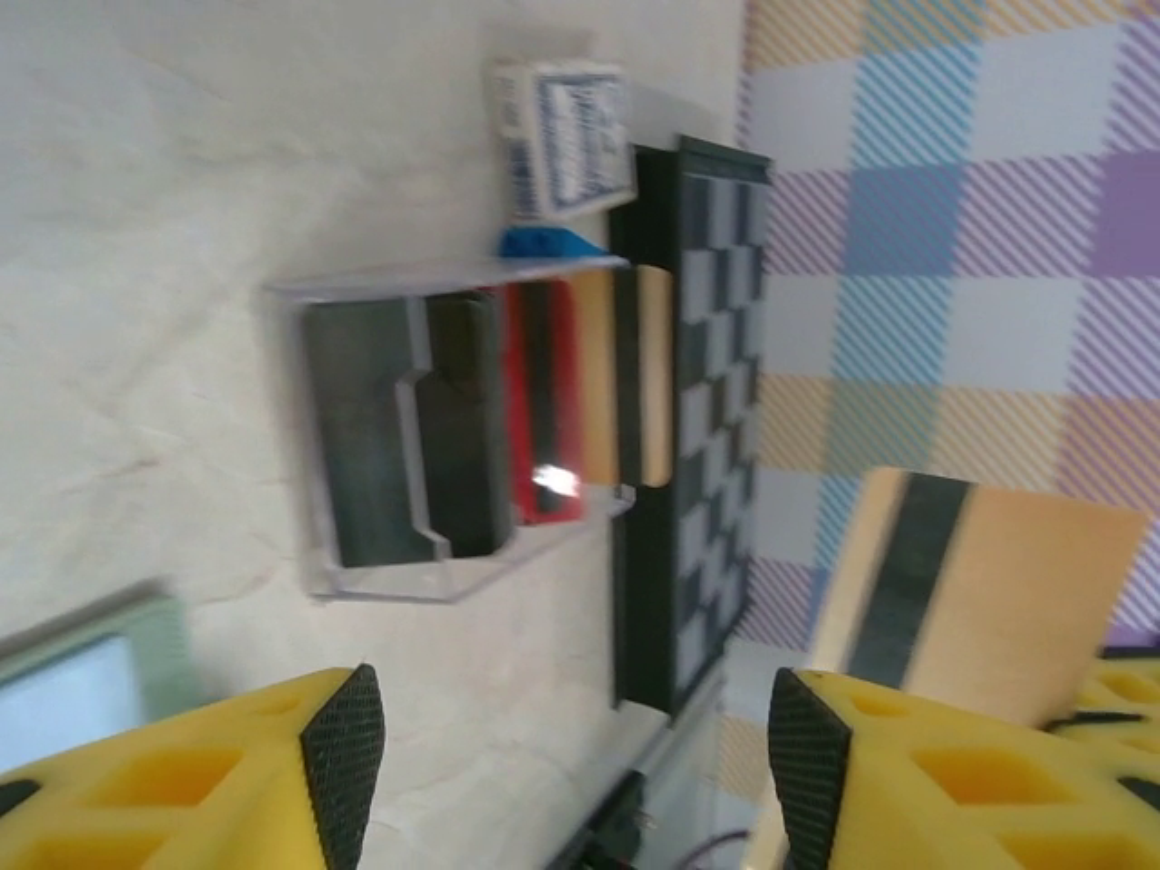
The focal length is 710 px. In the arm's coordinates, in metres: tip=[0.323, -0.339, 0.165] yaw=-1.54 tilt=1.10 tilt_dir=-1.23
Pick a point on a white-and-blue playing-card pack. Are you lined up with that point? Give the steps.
White-and-blue playing-card pack: pixel (566, 138)
Spot straight below the gripper: (9, 544)
Offset right in the image: about 0.214 m
Offset up in the image: about 0.124 m
Image right, in the arm's axes = (cos(yaw), sin(yaw)) = (cos(-1.54), sin(-1.54)) = (0.031, -1.000)
Image up, in the arm's axes = (-sin(yaw), cos(yaw)) = (1.000, 0.031)
Move = offset right * image right + offset up * image up = 0.214 * (0.031, -1.000) + 0.124 * (1.000, 0.031) = (0.131, -0.210) m
New position = tip + move = (0.323, -0.339) + (0.131, -0.210) = (0.454, -0.549) m
Length of the move = sqrt(0.131^2 + (-0.210)^2) = 0.248 m
Lined up (within 0.02 m)? 0.248 >= 0.02, so no
